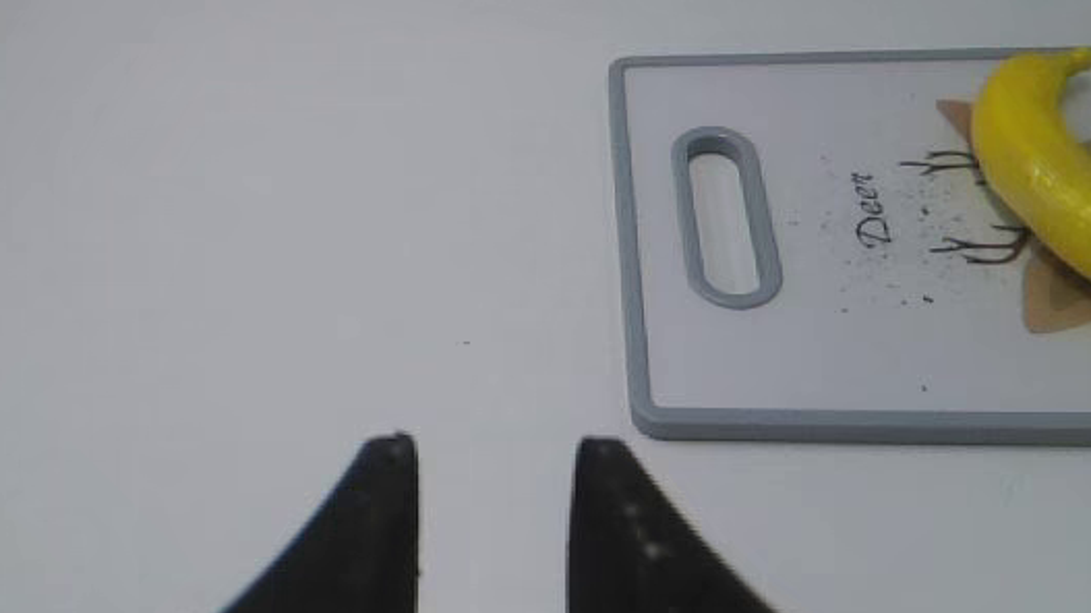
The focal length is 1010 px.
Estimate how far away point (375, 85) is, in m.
0.543
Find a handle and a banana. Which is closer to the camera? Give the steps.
Handle: at (698, 141), depth ≈ 49.2 cm
Banana: at (1042, 172), depth ≈ 42.9 cm
Comparison: 42.9 < 49.2
Closer to the camera: banana
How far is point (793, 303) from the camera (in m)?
0.424
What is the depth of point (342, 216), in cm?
48.0
